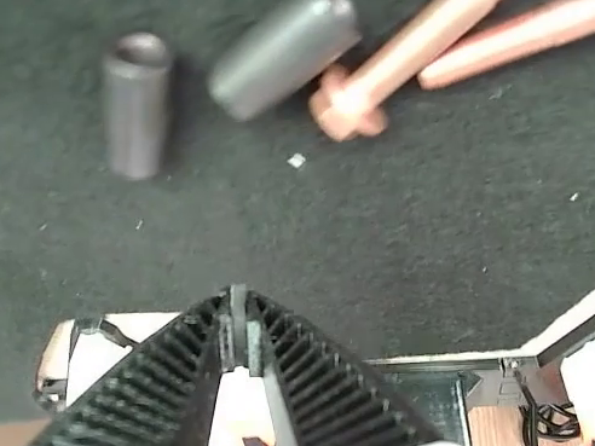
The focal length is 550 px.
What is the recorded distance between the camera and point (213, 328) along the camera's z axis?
11.4 cm

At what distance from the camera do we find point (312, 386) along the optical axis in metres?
0.10

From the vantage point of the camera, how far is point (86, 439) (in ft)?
0.27

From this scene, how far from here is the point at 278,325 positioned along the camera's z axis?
118 mm

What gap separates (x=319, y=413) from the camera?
0.09m

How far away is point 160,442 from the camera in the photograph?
0.08 meters
